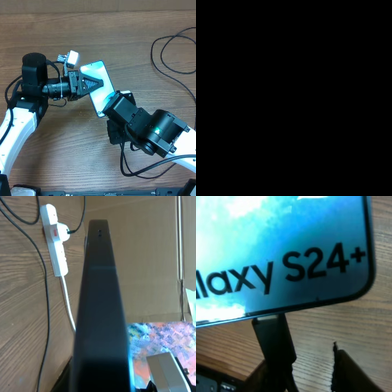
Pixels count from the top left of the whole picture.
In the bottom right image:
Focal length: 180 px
What's the straight-line gap from fingertip to the phone located at 260,256? Use millimeters. Number only. 66
From the wrist camera view, how far is the charger located at 273,340 from the fingertips? Use millimeters. Number only. 40
